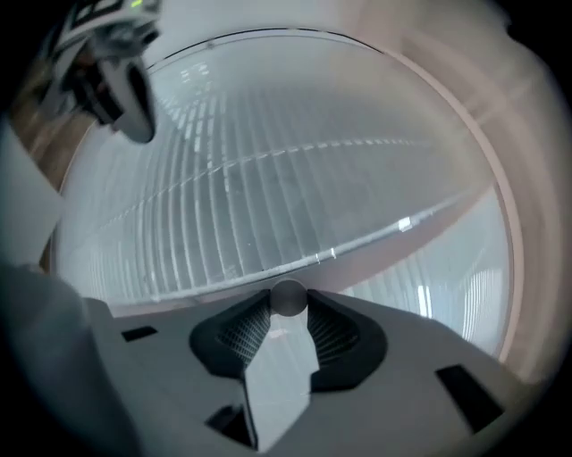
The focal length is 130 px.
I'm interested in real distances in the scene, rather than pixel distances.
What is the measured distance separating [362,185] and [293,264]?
15.0cm

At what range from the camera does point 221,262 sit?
0.153 metres

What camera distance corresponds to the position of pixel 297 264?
0.507 ft

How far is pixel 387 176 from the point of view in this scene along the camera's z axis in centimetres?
18.5

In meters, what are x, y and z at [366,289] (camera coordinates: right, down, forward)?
(0.101, 0.080, 0.147)

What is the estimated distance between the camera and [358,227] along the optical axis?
0.166m

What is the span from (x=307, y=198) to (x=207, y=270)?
0.516 ft

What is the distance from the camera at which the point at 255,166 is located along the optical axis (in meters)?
0.181

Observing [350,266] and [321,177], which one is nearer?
[350,266]

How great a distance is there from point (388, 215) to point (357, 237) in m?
0.065

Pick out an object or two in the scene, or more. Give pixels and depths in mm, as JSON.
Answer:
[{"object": "round grey knob", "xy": [288, 297], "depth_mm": 110}]

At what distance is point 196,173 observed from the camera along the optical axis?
17.7cm

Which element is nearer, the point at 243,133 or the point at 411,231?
the point at 411,231

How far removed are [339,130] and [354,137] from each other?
0.029 meters

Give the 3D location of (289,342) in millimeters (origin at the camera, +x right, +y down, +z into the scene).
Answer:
(3, 139, 132)

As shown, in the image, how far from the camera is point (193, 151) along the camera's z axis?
0.186 metres

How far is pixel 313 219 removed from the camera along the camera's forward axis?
0.167 m
